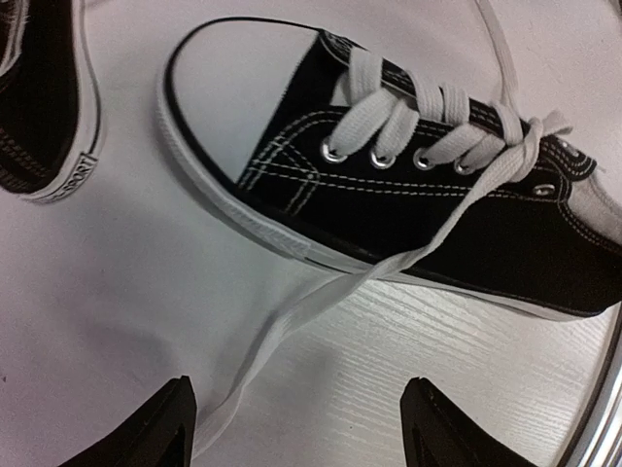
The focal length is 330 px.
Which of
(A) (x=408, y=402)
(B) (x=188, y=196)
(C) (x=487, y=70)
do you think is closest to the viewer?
(A) (x=408, y=402)

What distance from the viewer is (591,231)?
11.2 cm

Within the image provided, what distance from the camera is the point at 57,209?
0.431ft

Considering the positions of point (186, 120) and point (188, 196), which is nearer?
point (186, 120)

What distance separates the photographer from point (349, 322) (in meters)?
0.14

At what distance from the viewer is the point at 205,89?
10.6cm

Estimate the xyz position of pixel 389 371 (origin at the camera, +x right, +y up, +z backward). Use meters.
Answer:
(0.039, -0.065, -0.138)

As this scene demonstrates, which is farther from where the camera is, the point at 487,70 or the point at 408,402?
the point at 487,70

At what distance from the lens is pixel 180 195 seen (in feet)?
0.46

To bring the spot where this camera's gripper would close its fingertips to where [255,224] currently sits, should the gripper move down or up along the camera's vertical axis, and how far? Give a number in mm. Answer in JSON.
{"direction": "up", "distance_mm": 53}

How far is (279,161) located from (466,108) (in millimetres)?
65

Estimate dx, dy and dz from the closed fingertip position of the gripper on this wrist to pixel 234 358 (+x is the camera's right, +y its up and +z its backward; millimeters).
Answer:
(-29, -4, -38)

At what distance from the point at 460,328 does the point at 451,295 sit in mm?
18

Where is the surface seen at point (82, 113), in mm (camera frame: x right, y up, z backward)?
(-95, 49, -115)

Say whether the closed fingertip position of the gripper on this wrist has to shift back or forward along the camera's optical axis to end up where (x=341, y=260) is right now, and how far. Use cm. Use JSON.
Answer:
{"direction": "forward", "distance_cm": 2.9}

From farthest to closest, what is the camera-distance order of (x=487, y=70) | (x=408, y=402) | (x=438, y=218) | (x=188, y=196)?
(x=487, y=70) → (x=188, y=196) → (x=438, y=218) → (x=408, y=402)

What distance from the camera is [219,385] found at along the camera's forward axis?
0.13 meters

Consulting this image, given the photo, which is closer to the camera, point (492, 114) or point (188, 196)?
point (492, 114)

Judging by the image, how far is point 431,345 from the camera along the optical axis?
0.462ft

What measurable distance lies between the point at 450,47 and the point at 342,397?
201 millimetres

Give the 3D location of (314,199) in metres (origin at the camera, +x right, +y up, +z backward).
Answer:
(0.004, 0.009, -0.112)

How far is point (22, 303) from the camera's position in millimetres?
123

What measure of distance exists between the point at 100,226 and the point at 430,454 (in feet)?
0.51

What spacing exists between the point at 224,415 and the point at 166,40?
0.19m

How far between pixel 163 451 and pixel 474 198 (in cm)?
11.8

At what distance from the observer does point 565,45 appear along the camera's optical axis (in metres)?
0.19

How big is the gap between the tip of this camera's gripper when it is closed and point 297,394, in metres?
0.04
